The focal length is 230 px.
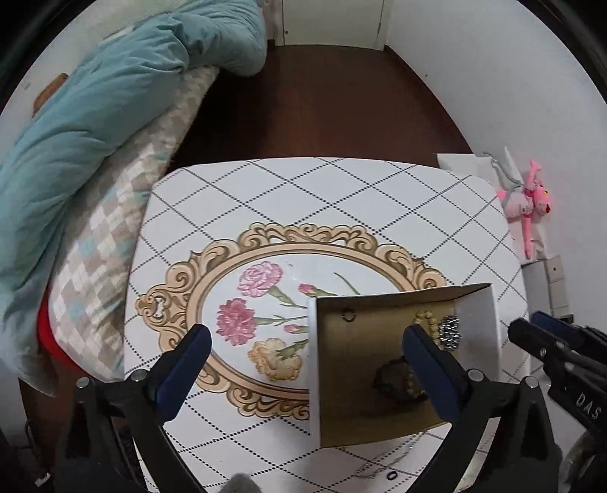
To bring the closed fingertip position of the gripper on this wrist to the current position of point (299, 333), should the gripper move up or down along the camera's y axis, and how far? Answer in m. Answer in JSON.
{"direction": "down", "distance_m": 0.041}

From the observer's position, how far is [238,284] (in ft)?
0.789

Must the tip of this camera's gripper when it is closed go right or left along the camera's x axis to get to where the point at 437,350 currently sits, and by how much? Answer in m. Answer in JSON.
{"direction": "right", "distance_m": 0.055}

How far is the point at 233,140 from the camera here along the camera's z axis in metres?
0.891

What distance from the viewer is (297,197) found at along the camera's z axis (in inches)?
10.88

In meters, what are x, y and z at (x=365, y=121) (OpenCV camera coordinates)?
(0.284, -0.648, 0.945)

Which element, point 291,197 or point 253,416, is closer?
point 253,416

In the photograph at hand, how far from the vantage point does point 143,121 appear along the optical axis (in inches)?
11.53

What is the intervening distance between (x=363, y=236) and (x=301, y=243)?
7.1 cm

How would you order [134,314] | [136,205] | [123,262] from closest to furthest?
[134,314]
[123,262]
[136,205]

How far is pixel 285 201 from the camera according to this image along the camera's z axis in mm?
274

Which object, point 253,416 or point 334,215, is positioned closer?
point 253,416

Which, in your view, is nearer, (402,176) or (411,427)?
(411,427)

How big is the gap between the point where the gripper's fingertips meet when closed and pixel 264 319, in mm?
110

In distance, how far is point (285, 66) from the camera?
45.06 inches

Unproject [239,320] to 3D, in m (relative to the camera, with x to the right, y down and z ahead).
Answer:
(-0.068, 0.064, 0.228)

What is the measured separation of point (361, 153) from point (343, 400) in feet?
2.953

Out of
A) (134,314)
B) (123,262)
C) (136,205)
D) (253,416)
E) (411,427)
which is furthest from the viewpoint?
(136,205)

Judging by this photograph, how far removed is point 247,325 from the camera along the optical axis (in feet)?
0.743

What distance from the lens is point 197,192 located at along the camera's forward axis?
0.917 feet

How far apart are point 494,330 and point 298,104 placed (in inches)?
46.82

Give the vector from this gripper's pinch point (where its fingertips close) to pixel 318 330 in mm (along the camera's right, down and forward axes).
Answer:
(14, 38, 92)

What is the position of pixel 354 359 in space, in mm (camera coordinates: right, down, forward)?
(50, 102, 214)

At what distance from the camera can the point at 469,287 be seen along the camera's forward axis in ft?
0.580

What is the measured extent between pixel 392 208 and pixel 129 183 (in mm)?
388

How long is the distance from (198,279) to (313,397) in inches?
6.92

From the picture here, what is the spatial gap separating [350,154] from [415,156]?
0.306 meters
